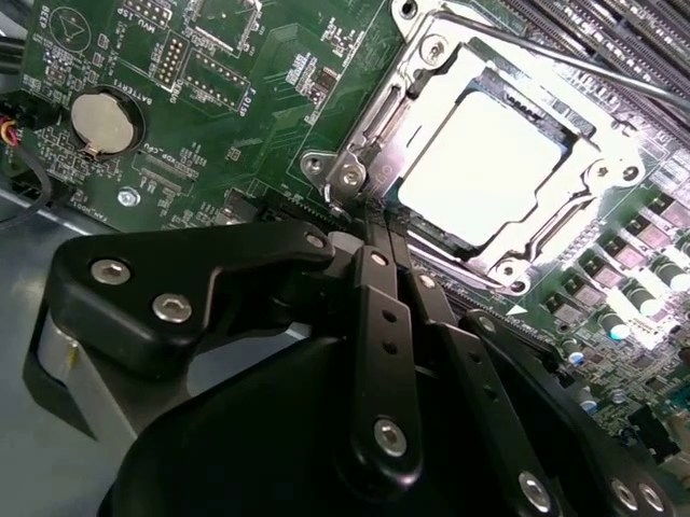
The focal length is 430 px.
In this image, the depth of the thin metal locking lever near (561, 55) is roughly 13 centimetres.
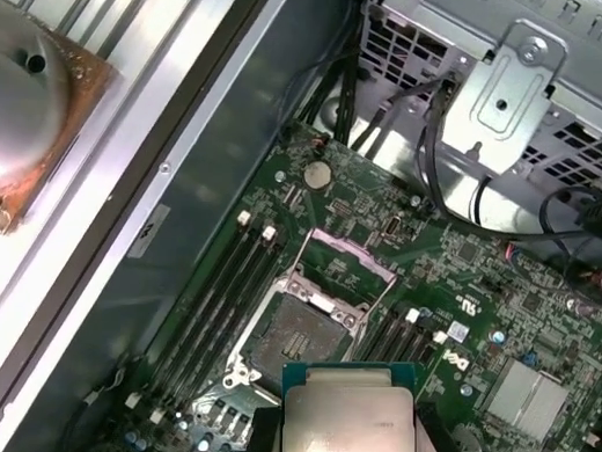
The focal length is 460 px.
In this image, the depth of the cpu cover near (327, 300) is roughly 32 centimetres.
